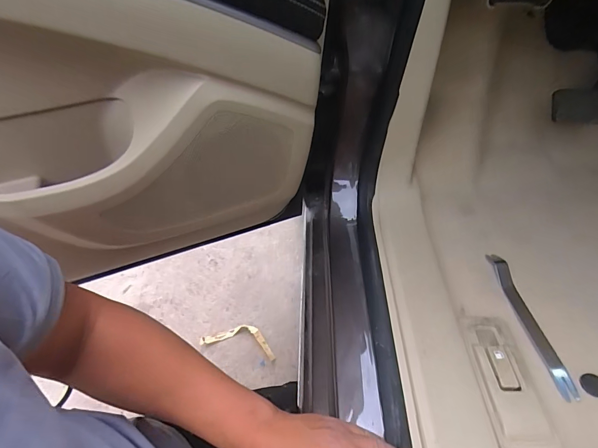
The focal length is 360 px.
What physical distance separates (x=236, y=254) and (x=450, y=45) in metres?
0.773

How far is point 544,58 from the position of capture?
2.292 feet

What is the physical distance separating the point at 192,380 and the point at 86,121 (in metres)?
0.312

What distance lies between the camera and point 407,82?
1.729 feet

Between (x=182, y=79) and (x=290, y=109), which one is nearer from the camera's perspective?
(x=182, y=79)

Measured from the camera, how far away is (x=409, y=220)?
0.630 m

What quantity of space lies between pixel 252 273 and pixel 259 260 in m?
0.053

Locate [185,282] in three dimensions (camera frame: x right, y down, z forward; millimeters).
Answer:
(-322, 165, 1014)

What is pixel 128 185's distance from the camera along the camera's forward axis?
1.235 feet

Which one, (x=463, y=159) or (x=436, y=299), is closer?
(x=436, y=299)

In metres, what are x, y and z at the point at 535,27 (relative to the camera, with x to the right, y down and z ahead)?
(0.456, -0.379, 0.684)

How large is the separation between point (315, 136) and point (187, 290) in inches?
22.67

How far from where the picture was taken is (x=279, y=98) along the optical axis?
0.406 metres

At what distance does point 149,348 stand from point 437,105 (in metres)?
0.599

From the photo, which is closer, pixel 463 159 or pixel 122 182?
pixel 122 182

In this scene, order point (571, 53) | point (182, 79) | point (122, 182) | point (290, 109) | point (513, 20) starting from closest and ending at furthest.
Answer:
1. point (182, 79)
2. point (122, 182)
3. point (290, 109)
4. point (513, 20)
5. point (571, 53)

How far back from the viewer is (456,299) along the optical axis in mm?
553

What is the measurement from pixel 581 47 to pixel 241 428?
89.1 cm

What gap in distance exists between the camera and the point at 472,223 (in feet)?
2.141

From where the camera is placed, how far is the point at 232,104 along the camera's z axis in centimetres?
37.2

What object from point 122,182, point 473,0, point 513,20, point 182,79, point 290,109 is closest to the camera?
point 182,79

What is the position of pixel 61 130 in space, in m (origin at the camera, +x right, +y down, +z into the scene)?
(-0.276, -0.109, 0.414)

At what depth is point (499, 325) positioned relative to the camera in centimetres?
52.2
